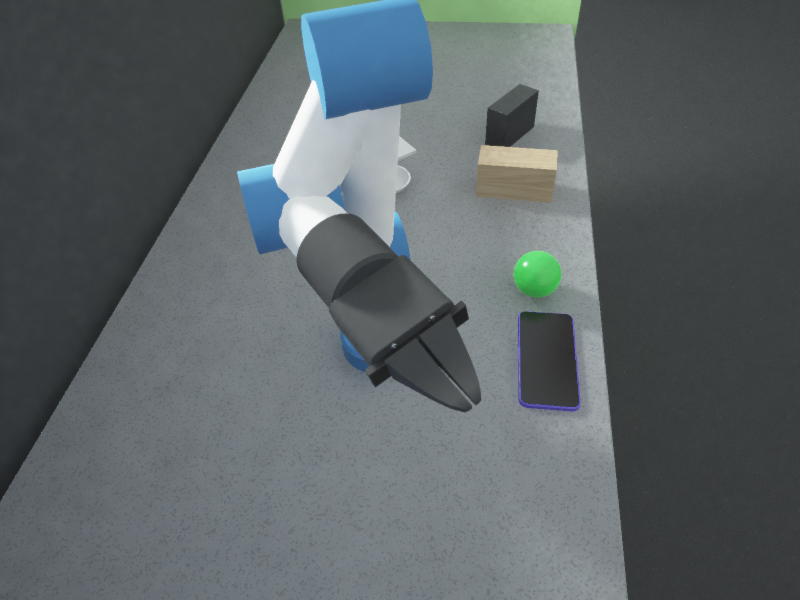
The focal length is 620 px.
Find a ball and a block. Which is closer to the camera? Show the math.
Ball: at (537, 274), depth ~ 85.0 cm
Block: at (516, 173), depth ~ 100.9 cm
Compare the depths: 85.0 < 100.9
Closer to the camera: ball
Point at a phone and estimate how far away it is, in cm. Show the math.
Location: (547, 362)
Edge pixels: (518, 361), (576, 361)
Apparent size = 576 - 518 = 58 px
Physical size ~ 7.5 cm
Depth = focal length * physical size / apparent size = 620 * 7.5 / 58 = 80.2 cm
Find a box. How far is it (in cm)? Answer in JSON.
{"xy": [511, 116], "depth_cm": 109.9}
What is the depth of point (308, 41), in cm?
45.0
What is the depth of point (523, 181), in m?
1.018
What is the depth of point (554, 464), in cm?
72.1
